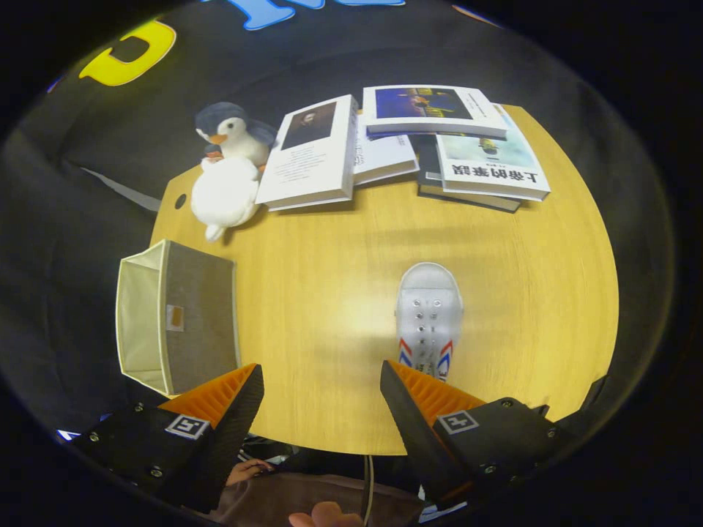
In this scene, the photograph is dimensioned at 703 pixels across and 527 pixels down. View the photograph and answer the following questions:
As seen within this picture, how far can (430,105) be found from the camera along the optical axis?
29.9 cm

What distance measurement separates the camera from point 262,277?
0.401m

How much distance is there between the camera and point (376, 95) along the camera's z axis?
0.332m

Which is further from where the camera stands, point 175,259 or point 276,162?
point 276,162

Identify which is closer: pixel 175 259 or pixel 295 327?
pixel 175 259

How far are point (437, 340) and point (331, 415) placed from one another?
0.710 ft

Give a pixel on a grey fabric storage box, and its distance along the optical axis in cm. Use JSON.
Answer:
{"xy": [179, 315], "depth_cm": 26.7}

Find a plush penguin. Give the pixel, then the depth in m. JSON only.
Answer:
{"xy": [231, 164], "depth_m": 0.356}

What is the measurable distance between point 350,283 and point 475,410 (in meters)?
0.294

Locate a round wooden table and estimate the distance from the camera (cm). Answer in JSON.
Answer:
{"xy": [343, 293], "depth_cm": 35.6}

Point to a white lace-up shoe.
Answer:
(430, 315)

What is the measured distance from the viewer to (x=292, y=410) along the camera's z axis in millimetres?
319

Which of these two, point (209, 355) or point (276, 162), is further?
point (276, 162)

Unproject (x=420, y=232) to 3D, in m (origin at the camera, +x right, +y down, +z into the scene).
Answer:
(0.105, -0.054, 0.351)

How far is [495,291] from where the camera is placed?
0.299 m

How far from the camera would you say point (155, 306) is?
36.7 cm

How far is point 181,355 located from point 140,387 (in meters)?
0.898

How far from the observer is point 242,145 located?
36.5 cm

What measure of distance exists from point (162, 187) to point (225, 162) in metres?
0.672

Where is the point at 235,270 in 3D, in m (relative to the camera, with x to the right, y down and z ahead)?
(-0.219, 0.014, 0.419)

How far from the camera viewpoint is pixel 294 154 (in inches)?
14.21
